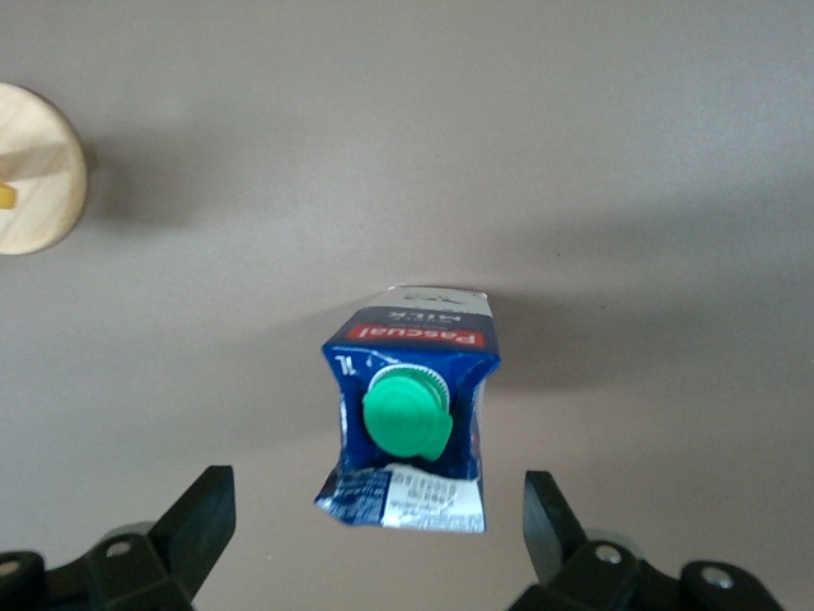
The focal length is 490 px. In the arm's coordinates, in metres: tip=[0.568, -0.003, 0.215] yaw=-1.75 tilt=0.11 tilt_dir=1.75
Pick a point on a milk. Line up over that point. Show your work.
Milk: at (410, 407)
Going straight down, the gripper lands at: (391, 463)
Gap right in the picture ≈ 0.008 m
Gap up in the picture ≈ 0.024 m
Picture right, in the arm's axes = (cos(yaw), sin(yaw)) = (cos(-1.75), sin(-1.75)) = (-0.178, -0.984)
Picture up, in the arm's axes = (-sin(yaw), cos(yaw)) = (0.984, -0.178)
Move = gap right × picture right + gap up × picture up = 0.008 × (-0.178, -0.984) + 0.024 × (0.984, -0.178) = (0.022, -0.012) m
Target = tip + move = (0.568, -0.003) + (0.022, -0.012) = (0.590, -0.015) m
Length of the move = √(0.022² + (-0.012)²) = 0.025 m
Already lined up (within 0.02 m)? 0.025 ≥ 0.02, so no
